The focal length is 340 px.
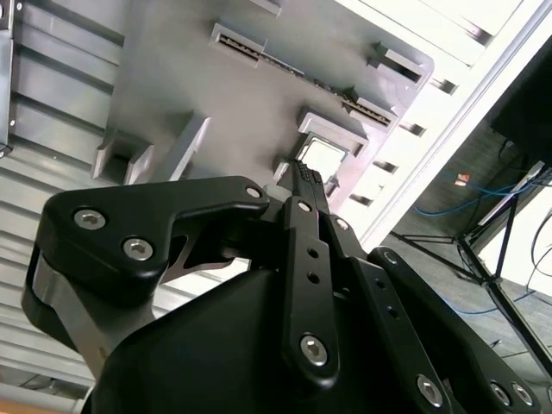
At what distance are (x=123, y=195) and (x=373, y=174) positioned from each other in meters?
0.262

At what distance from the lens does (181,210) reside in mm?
90

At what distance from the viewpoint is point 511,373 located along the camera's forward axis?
0.084 m

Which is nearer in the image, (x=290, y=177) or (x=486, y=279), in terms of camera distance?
(x=290, y=177)

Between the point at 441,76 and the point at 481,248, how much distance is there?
1.220 meters

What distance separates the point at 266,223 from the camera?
111 millimetres

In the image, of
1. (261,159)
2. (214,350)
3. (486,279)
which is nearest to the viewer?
(214,350)

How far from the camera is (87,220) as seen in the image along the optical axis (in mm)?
75

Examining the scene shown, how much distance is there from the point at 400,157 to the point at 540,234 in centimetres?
128.3

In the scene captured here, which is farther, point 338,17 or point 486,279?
point 486,279

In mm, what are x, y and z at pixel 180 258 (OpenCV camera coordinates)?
(-27, 15, 99)

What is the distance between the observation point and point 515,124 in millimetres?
1060

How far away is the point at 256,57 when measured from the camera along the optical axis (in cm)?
23.1

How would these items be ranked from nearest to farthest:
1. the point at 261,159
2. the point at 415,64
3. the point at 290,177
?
1. the point at 290,177
2. the point at 415,64
3. the point at 261,159

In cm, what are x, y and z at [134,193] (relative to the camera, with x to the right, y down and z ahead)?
(-3.6, -0.3, 8.8)

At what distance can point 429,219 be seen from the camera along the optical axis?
1387 mm

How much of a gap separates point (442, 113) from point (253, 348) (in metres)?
0.278

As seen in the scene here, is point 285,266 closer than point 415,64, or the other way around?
point 285,266

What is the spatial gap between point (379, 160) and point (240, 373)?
27.5cm

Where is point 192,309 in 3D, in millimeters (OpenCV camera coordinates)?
(-17, 21, 70)

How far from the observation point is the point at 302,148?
280mm

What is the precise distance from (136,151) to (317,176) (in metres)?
0.188

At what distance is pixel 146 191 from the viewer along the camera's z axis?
0.091m
